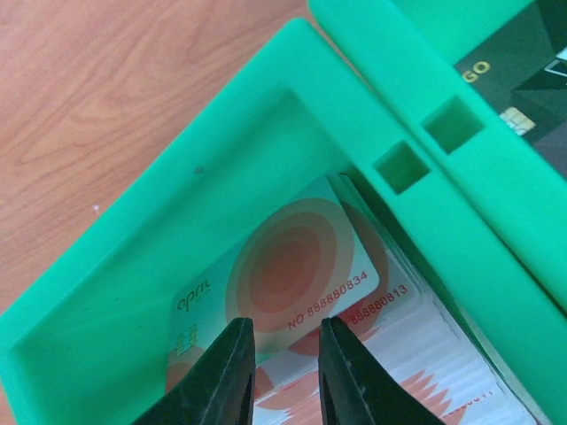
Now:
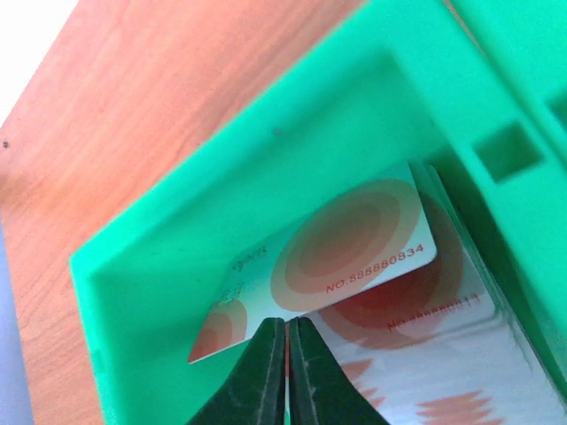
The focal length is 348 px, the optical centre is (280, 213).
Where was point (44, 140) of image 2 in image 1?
out of view
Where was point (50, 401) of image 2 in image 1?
out of view
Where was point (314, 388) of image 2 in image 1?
on the gripper
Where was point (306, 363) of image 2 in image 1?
on the gripper
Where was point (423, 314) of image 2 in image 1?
moved
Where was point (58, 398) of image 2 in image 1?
out of view
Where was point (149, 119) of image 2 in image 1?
[60, 37]
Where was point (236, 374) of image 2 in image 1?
on the gripper
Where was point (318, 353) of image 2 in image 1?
on the gripper
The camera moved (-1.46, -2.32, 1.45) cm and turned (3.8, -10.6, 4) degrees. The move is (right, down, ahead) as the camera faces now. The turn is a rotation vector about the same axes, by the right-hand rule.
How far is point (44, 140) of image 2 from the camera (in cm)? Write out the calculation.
In image 1: out of view, so can't triangulate
Estimated depth ≈ 29.7 cm
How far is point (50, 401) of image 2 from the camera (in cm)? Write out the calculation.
In image 1: out of view, so can't triangulate
Estimated depth ≈ 27.1 cm
